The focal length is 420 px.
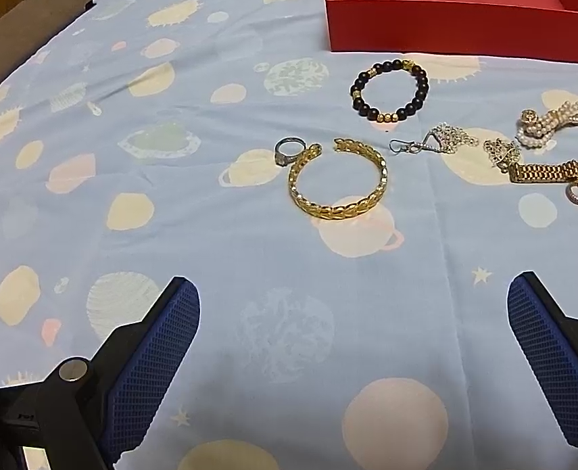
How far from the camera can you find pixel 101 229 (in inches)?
10.23

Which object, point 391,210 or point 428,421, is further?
point 391,210

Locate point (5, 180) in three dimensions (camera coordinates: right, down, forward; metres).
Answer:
(-0.259, -0.036, 0.315)

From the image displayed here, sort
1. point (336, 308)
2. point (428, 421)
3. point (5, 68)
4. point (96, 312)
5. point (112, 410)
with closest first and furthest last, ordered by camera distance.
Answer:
point (112, 410)
point (428, 421)
point (336, 308)
point (96, 312)
point (5, 68)

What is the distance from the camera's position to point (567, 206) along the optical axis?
206 mm

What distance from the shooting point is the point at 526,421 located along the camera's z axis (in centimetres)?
15.4

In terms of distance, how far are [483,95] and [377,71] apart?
0.083 metres

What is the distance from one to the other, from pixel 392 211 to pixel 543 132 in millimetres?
118

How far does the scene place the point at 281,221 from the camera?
0.789ft

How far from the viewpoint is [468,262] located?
203 millimetres

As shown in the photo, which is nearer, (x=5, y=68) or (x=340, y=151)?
(x=340, y=151)

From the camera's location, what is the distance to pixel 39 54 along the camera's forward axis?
1.478 ft

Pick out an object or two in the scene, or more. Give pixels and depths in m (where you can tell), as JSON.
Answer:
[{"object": "pearl bracelet", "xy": [554, 118]}, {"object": "gold bangle", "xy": [338, 176]}, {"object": "empty red box", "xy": [460, 32], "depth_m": 0.276}, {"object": "blue planet-print cloth", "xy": [232, 323], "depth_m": 0.212}, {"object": "silver ring", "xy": [289, 149]}, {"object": "black bead bracelet", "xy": [389, 90]}]

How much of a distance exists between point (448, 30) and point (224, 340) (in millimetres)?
269

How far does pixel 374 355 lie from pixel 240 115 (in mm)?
194

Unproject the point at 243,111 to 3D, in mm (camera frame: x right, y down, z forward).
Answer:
(-35, -90, 300)

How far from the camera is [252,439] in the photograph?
178 mm

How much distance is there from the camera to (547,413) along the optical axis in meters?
0.153
